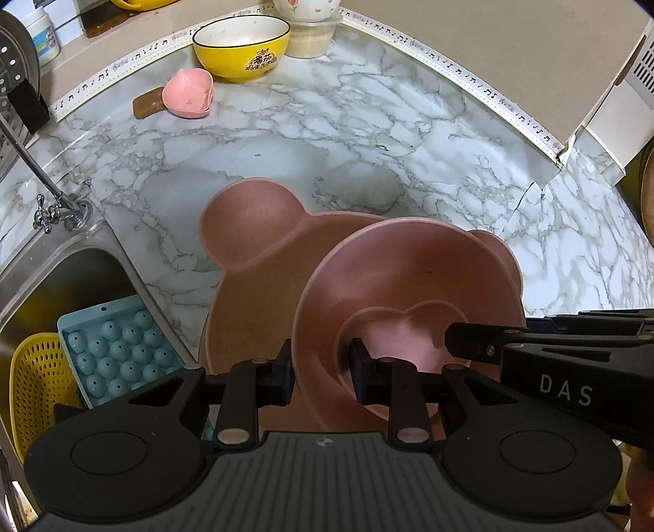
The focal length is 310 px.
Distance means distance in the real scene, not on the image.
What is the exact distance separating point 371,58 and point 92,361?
1.900 ft

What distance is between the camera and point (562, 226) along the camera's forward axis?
324 mm

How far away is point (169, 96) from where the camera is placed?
0.304m

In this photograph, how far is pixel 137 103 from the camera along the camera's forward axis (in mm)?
317

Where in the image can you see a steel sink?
[52, 278]

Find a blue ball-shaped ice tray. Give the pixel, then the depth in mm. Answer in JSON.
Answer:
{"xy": [114, 351], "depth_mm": 300}

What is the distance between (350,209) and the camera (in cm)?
29.2

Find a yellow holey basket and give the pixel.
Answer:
[37, 380]

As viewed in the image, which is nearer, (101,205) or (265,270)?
(265,270)

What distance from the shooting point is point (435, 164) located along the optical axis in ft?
1.079

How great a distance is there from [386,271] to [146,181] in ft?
0.904

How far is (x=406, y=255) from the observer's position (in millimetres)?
146

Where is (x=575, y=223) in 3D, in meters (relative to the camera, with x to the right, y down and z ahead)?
(0.368, -0.073, 0.333)

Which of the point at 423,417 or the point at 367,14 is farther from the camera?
the point at 367,14

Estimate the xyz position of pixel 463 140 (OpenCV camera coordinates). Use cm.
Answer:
(18.9, -18.0, 35.8)

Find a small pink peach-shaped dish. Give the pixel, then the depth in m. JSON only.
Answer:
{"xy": [187, 94], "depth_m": 0.310}

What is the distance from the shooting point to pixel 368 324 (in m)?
0.159

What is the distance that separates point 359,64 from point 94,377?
57.3cm

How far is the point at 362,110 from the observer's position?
35.4 cm

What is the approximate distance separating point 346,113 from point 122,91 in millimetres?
316
